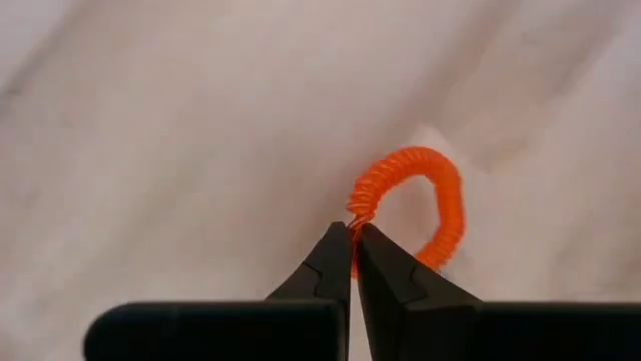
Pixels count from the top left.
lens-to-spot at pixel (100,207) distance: 5 in
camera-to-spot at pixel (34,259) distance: 5 in
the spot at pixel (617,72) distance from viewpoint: 6 in
